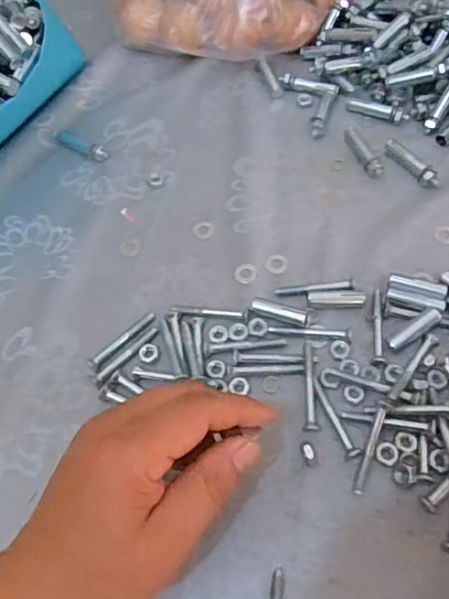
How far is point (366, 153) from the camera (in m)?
0.461
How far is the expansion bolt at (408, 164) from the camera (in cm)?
45.8
